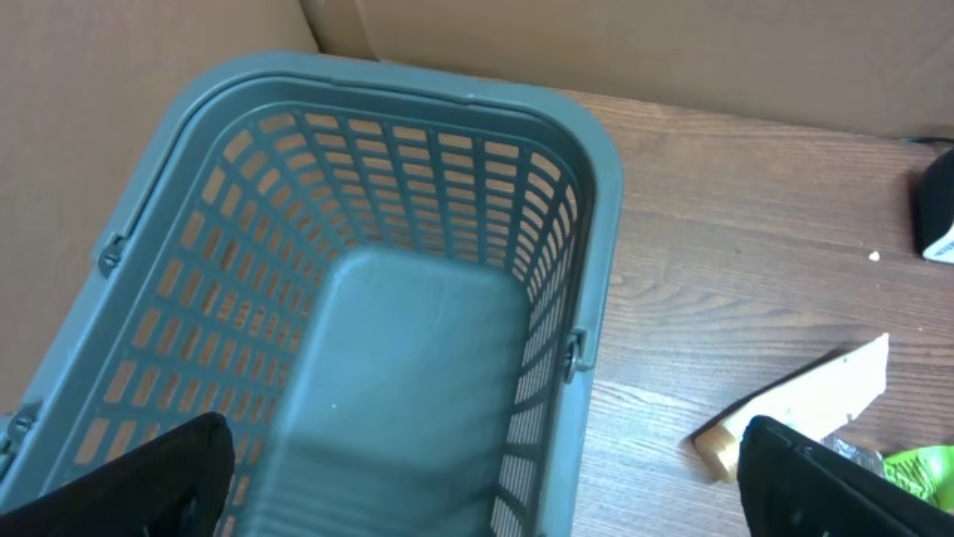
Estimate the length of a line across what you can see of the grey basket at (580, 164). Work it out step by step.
Actual size ≈ 27.4 cm
Opposite edges: (87, 281), (601, 323)
Apparent size = √((601 − 87)² + (323 − 281)²) = 516 px
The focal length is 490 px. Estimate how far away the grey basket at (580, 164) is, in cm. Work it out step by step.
Depth = focal length × actual size ÷ apparent size = 490 × 27.4 ÷ 516 = 26.0 cm
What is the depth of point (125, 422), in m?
0.30
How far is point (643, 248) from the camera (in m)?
0.57
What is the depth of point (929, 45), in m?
0.49
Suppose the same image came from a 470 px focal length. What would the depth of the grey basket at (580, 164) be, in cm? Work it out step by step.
Depth = focal length × actual size ÷ apparent size = 470 × 27.4 ÷ 516 = 25.0 cm
